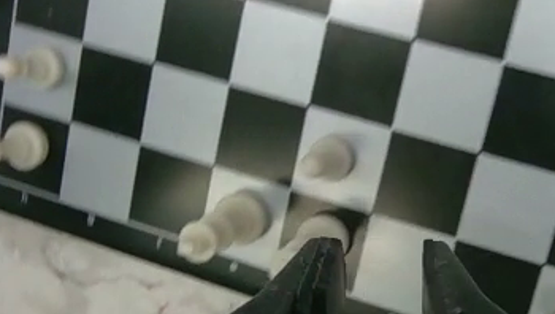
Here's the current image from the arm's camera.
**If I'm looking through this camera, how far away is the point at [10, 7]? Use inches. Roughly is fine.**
12 in.

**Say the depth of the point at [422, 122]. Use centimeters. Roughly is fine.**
23 cm.

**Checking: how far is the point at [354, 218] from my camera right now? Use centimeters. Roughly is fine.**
25 cm.

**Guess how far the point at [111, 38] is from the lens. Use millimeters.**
277 mm.

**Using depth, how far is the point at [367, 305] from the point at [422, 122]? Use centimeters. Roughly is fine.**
7 cm.

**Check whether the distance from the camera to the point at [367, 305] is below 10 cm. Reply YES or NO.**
NO.

